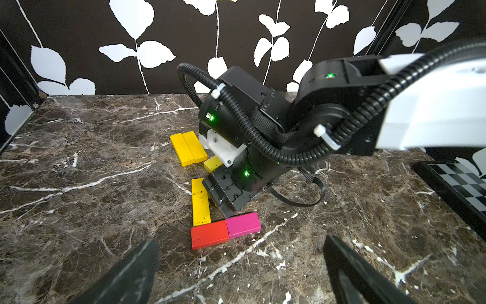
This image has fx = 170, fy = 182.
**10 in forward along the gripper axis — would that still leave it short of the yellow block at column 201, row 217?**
No.

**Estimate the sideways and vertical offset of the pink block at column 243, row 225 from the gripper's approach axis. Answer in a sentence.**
In the gripper frame, pointing the fingers straight at the pink block at column 243, row 225 calls for a shift of 0.4 in to the right and 6.3 in down.

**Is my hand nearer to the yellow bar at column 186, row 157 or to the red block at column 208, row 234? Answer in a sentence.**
It's the red block that's closer.

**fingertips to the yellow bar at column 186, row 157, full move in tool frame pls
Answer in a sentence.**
Measured from the fingertips in the tool frame, the yellow bar at column 186, row 157 lies 4.6 in to the left, 4.1 in down and 10.6 in forward.

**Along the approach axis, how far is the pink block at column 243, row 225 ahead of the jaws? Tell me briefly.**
Still 5.8 in.

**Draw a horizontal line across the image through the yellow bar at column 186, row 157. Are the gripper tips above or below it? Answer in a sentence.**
In the image, the gripper tips are below the yellow bar at column 186, row 157.

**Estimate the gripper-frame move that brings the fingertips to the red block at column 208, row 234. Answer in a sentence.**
The hand-frame displacement from the fingertips to the red block at column 208, row 234 is 2.0 in to the left, 6.2 in down and 5.0 in forward.

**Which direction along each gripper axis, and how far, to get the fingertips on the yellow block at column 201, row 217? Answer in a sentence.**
It's 2.5 in to the left, 5.9 in down and 6.0 in forward in the gripper's frame.

